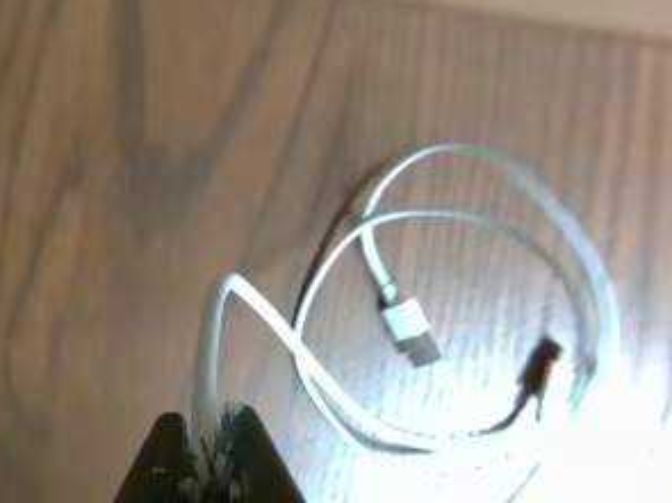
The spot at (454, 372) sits 0.309 meters from the camera.
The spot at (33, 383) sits 0.275 meters from the camera.
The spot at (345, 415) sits 0.303 meters from the camera.
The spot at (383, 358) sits 0.303 meters from the camera.
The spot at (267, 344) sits 0.293 meters from the camera.
